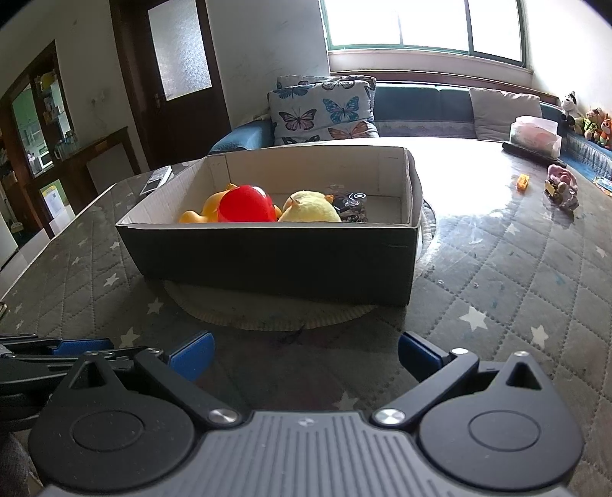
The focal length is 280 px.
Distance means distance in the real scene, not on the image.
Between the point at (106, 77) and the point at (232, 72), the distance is 1.22m.
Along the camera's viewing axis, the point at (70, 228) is 0.49m out.
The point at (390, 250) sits 0.18m from the camera.
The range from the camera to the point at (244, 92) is 1.75m.
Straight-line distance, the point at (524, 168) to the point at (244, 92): 1.91m.
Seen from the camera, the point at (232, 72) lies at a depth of 1.66m.
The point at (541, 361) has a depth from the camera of 0.14m.
